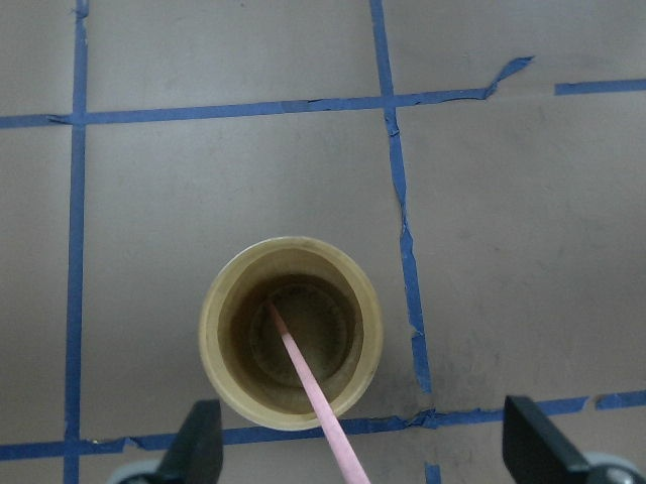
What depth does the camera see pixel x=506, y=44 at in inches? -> 15
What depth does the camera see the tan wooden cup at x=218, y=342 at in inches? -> 8
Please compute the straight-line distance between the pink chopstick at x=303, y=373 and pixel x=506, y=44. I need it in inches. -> 12
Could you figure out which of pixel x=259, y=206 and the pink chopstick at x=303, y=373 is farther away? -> pixel x=259, y=206
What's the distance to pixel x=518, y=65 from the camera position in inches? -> 15
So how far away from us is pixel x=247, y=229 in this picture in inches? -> 14
